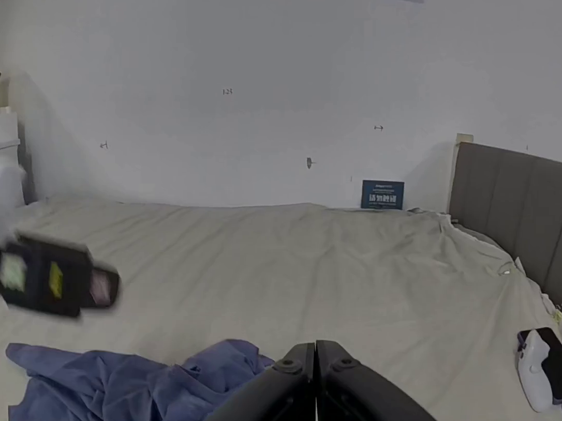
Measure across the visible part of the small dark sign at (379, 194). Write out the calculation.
Real size ≈ 17.6 cm
Endpoints: (361, 194), (402, 196)
Size in pixels = √((402 − 361)² + (196 − 194)²) = 41 px
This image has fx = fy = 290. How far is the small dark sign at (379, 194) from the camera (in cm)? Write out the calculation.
Depth = focal length × real size ÷ size in pixels = 290 × 17.6 ÷ 41 = 124.5 cm
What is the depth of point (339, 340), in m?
0.449
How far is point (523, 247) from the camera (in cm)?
61.1
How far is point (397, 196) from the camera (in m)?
1.211
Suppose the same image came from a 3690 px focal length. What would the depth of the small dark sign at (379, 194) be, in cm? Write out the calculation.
Depth = focal length × real size ÷ size in pixels = 3690 × 17.6 ÷ 41 = 1584.0 cm
